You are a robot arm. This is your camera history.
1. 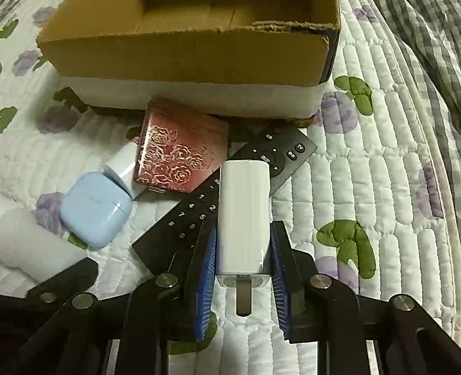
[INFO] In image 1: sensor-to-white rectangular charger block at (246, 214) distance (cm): 10.8
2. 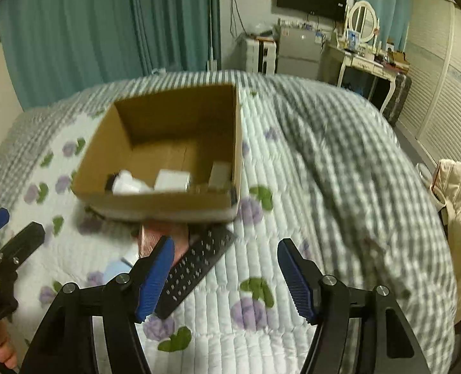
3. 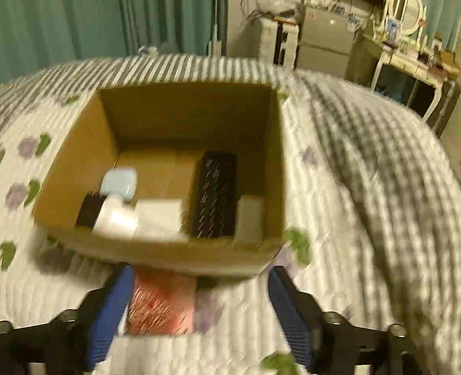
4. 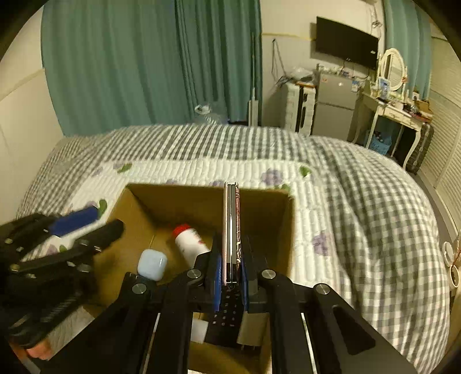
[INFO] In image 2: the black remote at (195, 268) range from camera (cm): 22.2
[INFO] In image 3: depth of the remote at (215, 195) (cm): 27.2
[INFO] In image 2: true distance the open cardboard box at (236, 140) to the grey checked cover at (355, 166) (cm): 17.7
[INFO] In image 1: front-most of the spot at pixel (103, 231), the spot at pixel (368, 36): spot at pixel (103, 231)
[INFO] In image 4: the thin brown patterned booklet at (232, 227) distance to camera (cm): 10.6
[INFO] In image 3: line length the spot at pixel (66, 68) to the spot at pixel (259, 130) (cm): 52.6
